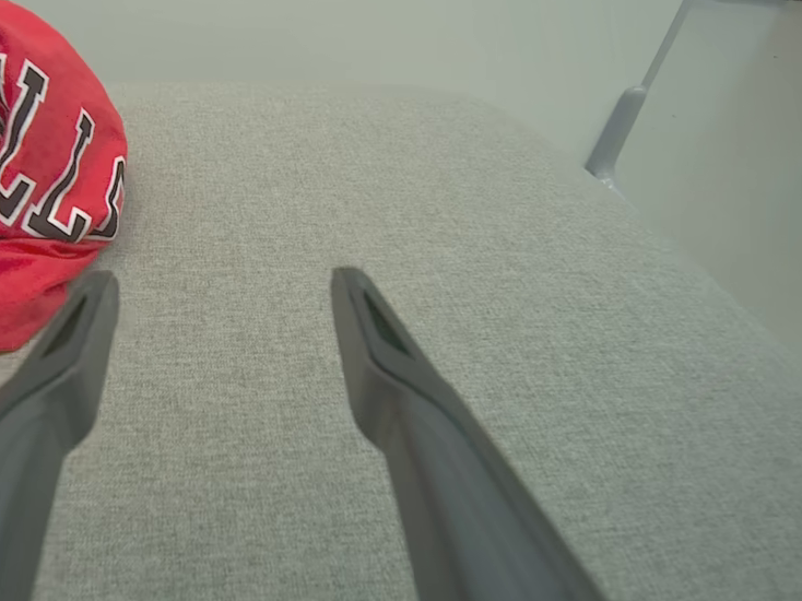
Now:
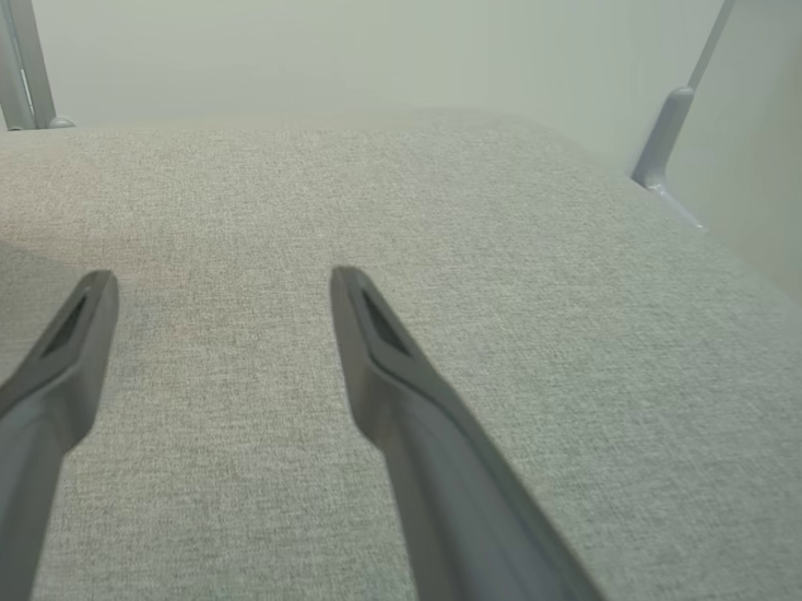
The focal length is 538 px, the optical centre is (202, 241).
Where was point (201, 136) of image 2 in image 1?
[167, 97]
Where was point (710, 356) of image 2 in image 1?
[632, 319]
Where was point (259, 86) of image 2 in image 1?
[230, 59]
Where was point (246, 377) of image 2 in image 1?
[195, 320]
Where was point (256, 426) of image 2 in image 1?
[201, 365]
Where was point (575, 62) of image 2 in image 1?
[536, 55]
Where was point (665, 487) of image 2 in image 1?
[580, 431]
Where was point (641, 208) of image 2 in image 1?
[582, 186]
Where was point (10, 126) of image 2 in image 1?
out of view
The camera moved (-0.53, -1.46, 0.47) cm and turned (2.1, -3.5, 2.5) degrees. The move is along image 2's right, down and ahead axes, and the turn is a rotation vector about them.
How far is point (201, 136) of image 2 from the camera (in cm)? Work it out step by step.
In image 1: (167, 97)
Lens distortion: small
Corrected for the turn = (167, 97) rotated by (-2.1, 3.5, -2.5) degrees = (194, 119)
Disparity in y = 119 - 136 = -17 px
Pixels from centre = 119 - 241 = -122 px
Depth = (focal length × move down - pixels from centre × move ahead) / disparity = (538 × (-1.46) - (-122) × 0.47) / (-17) = (-785.48 - (-57.34)) / (-17) = -728.14 / (-17) = 42.8 cm
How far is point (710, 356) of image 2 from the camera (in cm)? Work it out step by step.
In image 1: (632, 319)
Lens distortion: too large to triangulate
Depth ≈ 22.5 cm
